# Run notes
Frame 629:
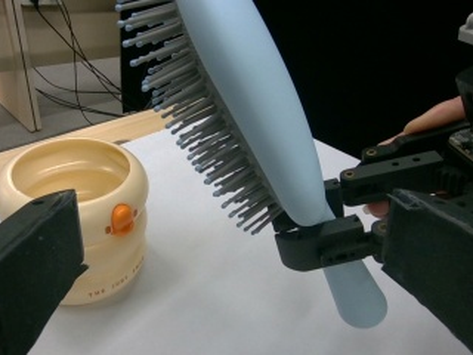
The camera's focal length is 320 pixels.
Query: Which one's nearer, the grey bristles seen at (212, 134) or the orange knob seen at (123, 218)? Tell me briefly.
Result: Looks like the grey bristles.
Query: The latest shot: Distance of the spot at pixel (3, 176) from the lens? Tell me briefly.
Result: It's roughly 0.197 m from the lens.
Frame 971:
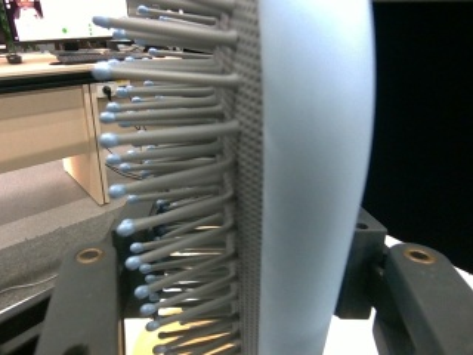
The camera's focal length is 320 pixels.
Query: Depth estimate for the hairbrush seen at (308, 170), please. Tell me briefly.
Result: Maybe 0.051 m.
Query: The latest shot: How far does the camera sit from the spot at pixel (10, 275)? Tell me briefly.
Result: I'd estimate 1.242 m.
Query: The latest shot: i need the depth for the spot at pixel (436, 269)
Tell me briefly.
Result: The camera is 0.071 m from the spot at pixel (436, 269).
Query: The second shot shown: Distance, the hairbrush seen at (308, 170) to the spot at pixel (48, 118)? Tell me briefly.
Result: Straight line: 1.628 m.
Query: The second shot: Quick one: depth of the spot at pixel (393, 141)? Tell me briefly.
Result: The spot at pixel (393, 141) sits about 0.555 m away.
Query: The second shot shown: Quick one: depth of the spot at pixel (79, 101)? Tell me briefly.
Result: About 1.473 m.
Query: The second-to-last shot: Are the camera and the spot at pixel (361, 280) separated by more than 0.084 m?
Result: yes
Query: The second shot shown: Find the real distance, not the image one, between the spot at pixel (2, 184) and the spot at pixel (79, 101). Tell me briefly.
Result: Roughly 0.921 m in a straight line.
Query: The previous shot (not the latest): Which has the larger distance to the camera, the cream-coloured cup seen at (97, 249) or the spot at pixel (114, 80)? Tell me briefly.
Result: The spot at pixel (114, 80).
